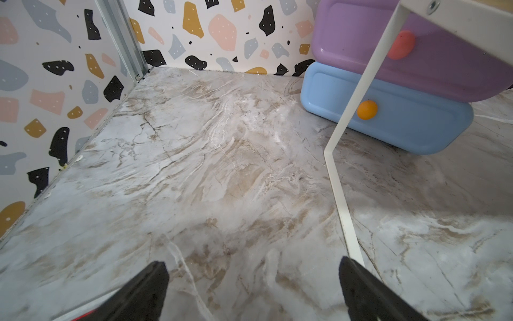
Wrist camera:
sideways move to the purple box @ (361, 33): 12.2 centimeters right
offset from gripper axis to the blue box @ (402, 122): 19.2 centimeters right; 3.2 centimeters up
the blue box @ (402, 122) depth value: 23.1 centimeters
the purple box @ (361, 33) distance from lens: 20.4 centimeters
